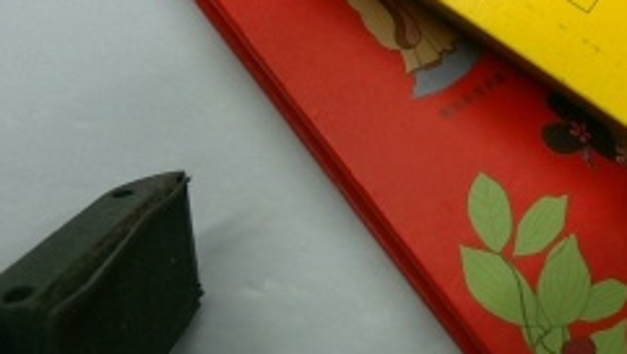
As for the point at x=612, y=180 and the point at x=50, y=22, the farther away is the point at x=50, y=22.
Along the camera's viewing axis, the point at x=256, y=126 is 11.8 centimetres out.
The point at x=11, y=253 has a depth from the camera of 10.9 centimetres.
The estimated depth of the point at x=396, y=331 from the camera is 10.0 centimetres.
